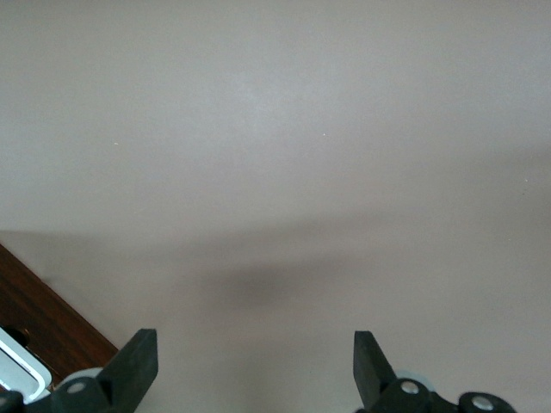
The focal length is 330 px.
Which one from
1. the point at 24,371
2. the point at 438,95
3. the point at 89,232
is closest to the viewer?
the point at 24,371

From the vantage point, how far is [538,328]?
61.2 cm

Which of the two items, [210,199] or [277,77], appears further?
[210,199]

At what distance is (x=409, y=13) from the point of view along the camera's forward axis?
495mm

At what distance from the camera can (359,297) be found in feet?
1.946

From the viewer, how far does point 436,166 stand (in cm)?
54.6

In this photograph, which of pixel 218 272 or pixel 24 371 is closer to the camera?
pixel 24 371

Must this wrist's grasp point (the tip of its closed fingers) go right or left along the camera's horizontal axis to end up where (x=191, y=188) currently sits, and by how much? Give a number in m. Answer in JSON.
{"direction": "left", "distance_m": 0.129}

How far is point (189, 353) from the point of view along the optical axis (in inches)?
24.15

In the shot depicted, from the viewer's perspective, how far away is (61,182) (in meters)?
0.541

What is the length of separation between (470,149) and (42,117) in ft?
2.245

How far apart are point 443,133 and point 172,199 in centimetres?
45.3

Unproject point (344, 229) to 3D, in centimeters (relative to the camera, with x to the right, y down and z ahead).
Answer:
(11.3, 3.1, 56.7)

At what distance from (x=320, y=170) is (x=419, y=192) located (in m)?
0.170

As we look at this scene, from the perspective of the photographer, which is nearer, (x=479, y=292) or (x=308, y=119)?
(x=308, y=119)

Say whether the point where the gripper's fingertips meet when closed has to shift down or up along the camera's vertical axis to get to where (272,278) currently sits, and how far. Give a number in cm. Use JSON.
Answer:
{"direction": "down", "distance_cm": 6.5}

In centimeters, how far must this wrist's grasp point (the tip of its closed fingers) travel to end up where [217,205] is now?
40.5

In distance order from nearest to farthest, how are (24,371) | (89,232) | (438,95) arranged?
(24,371)
(438,95)
(89,232)

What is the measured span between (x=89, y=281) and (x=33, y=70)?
0.349 metres

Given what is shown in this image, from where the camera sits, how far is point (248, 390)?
633mm

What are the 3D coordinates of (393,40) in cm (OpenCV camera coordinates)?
(17.6, -26.0, 50.3)

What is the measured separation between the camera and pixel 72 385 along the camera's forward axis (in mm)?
102

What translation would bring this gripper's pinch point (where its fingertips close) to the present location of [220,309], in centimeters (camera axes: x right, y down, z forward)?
(-9.0, 12.3, 43.2)

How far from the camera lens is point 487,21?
50.0 cm

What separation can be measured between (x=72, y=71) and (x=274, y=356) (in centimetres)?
58.3

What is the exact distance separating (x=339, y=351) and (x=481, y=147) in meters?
0.430

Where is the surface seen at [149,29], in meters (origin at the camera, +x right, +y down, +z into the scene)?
(-0.192, -0.272, 0.496)
